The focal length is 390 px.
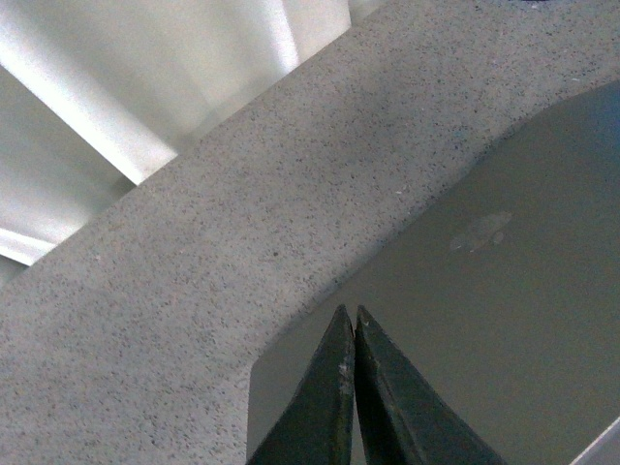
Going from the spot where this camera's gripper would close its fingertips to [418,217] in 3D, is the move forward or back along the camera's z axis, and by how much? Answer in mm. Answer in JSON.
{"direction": "forward", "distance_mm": 201}

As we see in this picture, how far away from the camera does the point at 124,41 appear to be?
30.3 cm

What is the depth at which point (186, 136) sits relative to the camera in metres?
0.396

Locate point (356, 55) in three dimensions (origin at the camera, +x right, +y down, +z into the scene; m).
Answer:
(0.047, -0.186, 0.392)

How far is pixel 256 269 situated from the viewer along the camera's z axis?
32.0 centimetres

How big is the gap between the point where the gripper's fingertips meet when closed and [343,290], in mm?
188

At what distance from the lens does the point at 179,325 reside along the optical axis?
315 mm

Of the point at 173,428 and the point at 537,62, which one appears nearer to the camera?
the point at 173,428

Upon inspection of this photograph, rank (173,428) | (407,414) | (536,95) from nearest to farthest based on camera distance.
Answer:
1. (407,414)
2. (173,428)
3. (536,95)

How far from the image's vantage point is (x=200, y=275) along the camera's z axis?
330 millimetres

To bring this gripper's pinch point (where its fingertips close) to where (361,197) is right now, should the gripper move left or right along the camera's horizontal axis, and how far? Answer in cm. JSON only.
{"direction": "right", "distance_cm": 3.5}

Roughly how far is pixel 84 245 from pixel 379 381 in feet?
1.249

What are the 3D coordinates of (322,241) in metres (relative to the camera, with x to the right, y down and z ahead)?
(0.010, 0.003, 0.316)

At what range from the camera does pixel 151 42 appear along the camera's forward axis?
31.9cm

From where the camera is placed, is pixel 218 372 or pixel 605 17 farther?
pixel 605 17

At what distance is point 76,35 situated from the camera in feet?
0.878

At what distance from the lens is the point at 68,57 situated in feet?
0.869

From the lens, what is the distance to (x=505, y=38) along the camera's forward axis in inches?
14.03

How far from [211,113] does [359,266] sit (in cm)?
23.1

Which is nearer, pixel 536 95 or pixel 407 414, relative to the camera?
pixel 407 414

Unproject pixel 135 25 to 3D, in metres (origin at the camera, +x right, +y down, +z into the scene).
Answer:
(-0.138, -0.168, 0.303)

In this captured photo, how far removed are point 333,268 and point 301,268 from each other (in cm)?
2.6

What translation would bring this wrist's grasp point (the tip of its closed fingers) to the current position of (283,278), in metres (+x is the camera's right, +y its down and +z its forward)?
(-0.030, 0.011, 0.210)

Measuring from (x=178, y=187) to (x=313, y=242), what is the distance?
152 mm

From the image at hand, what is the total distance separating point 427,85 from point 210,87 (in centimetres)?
20.8

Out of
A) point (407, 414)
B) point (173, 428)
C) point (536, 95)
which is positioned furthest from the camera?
point (536, 95)

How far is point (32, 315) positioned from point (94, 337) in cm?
7.7
